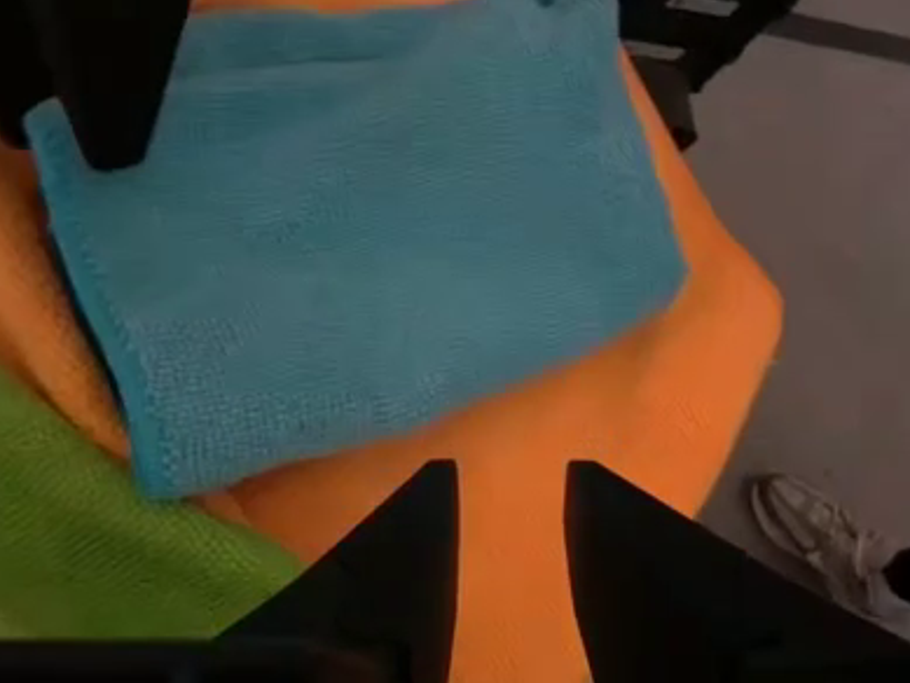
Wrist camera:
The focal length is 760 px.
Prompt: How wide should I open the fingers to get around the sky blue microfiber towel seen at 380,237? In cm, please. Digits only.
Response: 15.1

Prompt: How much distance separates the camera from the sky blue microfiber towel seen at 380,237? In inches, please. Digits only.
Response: 7.5

